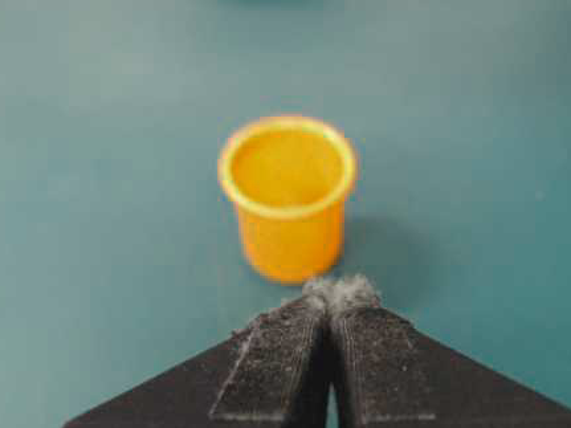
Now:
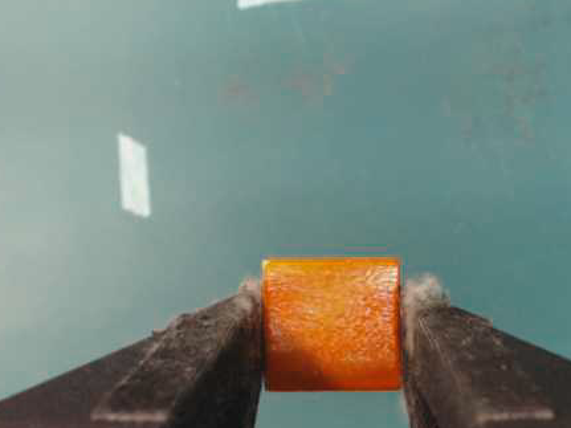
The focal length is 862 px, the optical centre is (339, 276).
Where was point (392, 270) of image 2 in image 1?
moved
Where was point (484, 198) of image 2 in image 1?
out of view
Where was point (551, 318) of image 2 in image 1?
out of view
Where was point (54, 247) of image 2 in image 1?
out of view
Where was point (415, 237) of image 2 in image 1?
out of view
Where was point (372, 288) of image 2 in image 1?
moved
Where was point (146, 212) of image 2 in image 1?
out of view
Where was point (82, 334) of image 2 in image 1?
out of view
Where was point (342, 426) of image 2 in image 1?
out of view
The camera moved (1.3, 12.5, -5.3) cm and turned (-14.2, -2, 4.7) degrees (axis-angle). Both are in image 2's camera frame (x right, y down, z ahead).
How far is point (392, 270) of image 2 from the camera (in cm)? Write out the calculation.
Match in image 1: it moved, so can't triangulate
Estimated depth: about 15.8 cm
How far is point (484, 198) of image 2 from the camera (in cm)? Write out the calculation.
Match in image 1: out of view, so can't triangulate
Estimated depth: about 37.6 cm
